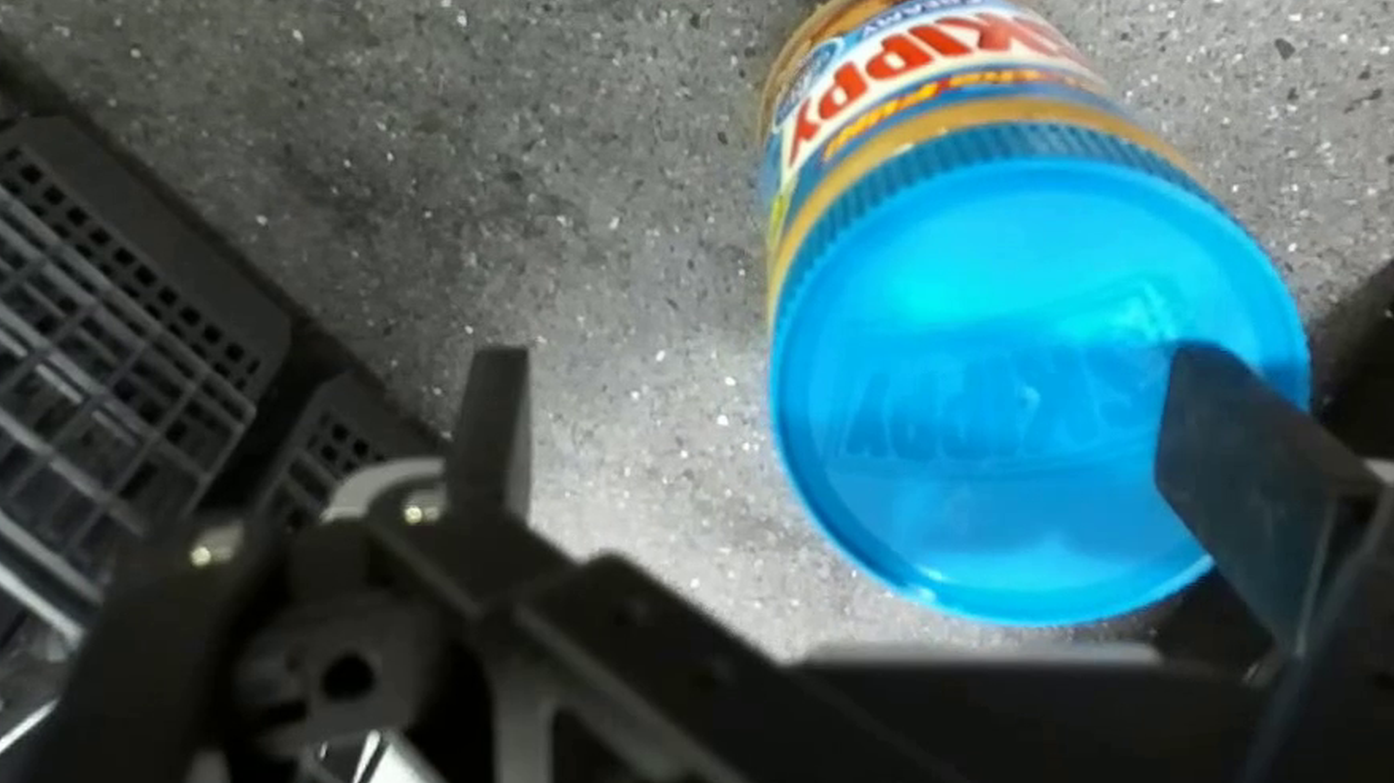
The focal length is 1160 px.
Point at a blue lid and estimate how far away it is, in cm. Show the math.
Location: (1002, 288)
Opposite edges: (897, 588), (1153, 158)
Apparent size = sqrt((1153 - 897)^2 + (588 - 158)^2) = 500 px
Actual size ≈ 6.8 cm
Distance from the camera = focal length * actual size / apparent size = 1160 * 6.8 / 500 = 15.8 cm
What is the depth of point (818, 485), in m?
0.163
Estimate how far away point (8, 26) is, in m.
0.287
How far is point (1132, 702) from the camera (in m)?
0.092
